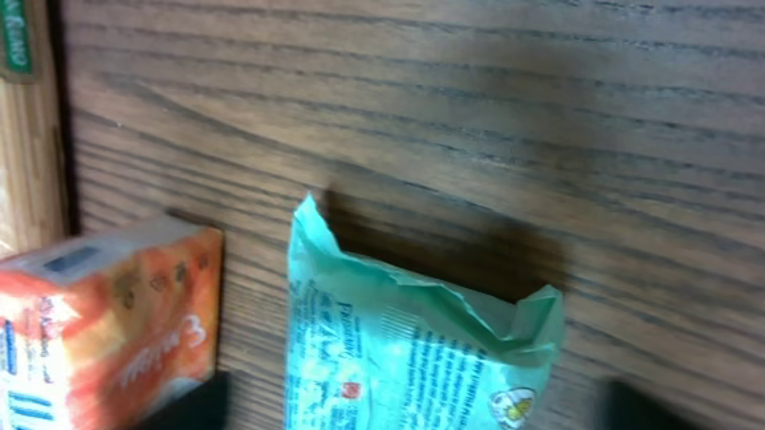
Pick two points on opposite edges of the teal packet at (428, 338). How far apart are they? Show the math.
Actual size ≈ 7.0 cm
Opposite edges: (289, 336), (561, 340)
Apparent size = sqrt((561 - 289)^2 + (340 - 336)^2) = 272 px
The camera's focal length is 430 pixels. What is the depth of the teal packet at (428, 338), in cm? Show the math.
Depth = focal length * actual size / apparent size = 430 * 7.0 / 272 = 11.1 cm
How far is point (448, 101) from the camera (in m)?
0.111
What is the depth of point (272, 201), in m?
0.133
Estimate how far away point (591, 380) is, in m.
0.123
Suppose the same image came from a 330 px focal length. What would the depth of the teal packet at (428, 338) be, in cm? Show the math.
Depth = focal length * actual size / apparent size = 330 * 7.0 / 272 = 8.5 cm
